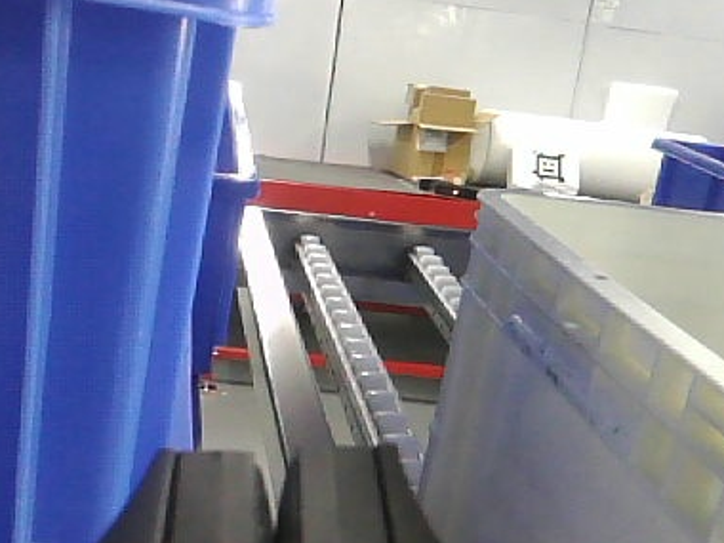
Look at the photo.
Camera-to-spot at pixel x=534, y=437 range, in inches? 16.2in
I'd like to know the distance between the spot at pixel x=178, y=324 and the spot at pixel x=534, y=437. Report lengths in inches. 8.4in
Does the camera see the spot at pixel x=502, y=467 from a shorter distance than the spot at pixel x=227, y=206? Reply YES or NO. YES
depth of the spot at pixel x=178, y=324
Report lengths in inches. 9.7in
Is the spot at pixel x=35, y=406 or the spot at pixel x=399, y=486 the nearer one? The spot at pixel x=399, y=486
